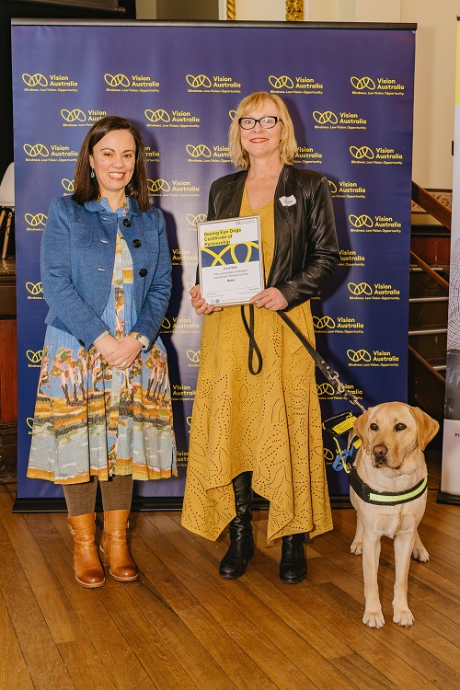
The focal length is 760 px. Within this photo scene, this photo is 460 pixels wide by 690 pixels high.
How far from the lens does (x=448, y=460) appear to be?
3990mm

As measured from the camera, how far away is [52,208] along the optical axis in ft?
9.46

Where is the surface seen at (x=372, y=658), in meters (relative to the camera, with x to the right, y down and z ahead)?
(0.45, 0.99, 2.40)

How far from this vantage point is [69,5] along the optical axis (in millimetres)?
6297

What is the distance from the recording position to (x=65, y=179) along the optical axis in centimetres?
367

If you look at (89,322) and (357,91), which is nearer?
(89,322)

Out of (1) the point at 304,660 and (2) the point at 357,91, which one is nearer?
(1) the point at 304,660

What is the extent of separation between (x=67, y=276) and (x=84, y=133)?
113 centimetres

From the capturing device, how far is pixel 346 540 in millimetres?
3428

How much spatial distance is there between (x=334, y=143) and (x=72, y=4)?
3647 mm

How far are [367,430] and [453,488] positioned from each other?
1636 mm

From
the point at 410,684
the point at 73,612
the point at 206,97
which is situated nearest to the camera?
the point at 410,684

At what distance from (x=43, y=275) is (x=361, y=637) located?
1.73 meters

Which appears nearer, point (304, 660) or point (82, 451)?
point (304, 660)

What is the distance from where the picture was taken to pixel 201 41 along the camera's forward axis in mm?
3625

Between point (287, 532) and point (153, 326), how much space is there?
957 millimetres

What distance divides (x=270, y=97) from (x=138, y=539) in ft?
6.54

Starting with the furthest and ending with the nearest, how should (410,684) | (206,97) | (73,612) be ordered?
(206,97), (73,612), (410,684)

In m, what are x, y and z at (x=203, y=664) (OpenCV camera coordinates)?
(-0.08, 1.00, 2.37)

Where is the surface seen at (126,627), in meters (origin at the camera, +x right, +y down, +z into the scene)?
(-0.36, 0.97, 2.60)

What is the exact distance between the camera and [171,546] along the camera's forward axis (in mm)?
3363

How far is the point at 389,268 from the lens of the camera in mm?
3834

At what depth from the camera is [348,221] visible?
3785 millimetres
